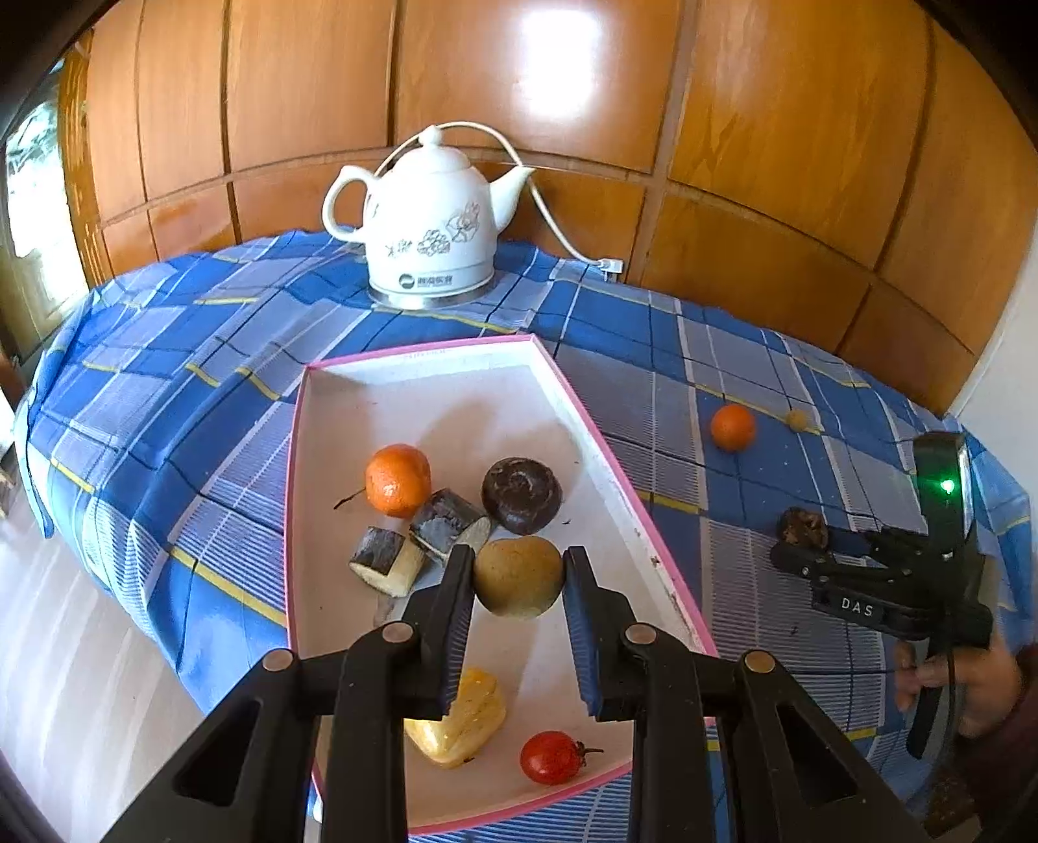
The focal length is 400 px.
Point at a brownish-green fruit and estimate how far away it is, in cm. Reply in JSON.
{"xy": [518, 576], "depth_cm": 10.4}
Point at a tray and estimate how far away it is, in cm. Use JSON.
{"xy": [580, 419], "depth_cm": 26.1}
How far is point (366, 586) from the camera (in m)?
0.19
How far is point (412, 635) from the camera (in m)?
0.07
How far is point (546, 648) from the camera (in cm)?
18.2
